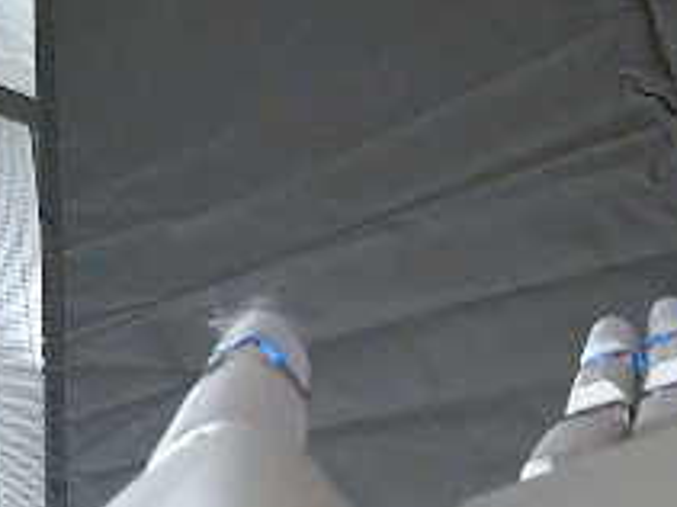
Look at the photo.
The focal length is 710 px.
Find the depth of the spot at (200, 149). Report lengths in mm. 885 millimeters
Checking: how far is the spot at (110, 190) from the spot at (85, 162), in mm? 61 millimeters
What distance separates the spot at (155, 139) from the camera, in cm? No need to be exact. 93 centimeters
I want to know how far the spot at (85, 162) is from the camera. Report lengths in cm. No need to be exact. 98 centimeters
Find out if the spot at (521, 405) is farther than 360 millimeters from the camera Yes
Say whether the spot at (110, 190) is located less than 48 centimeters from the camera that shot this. No
